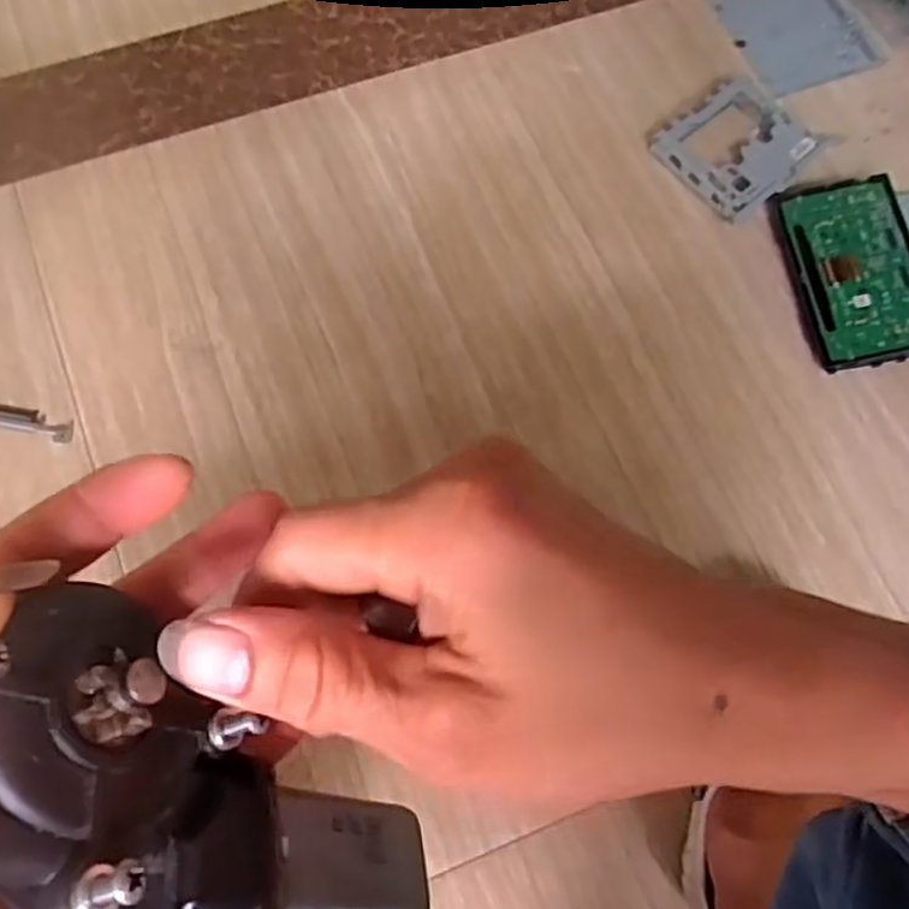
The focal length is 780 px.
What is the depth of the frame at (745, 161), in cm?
83.6
